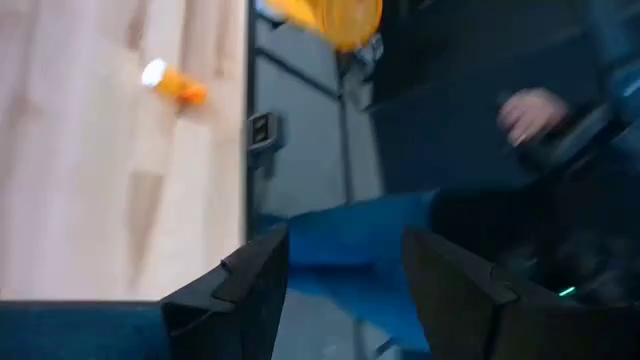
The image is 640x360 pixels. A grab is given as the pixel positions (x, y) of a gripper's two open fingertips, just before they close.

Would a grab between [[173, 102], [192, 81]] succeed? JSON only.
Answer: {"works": true}

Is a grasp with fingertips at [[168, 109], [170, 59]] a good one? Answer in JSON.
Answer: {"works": true}

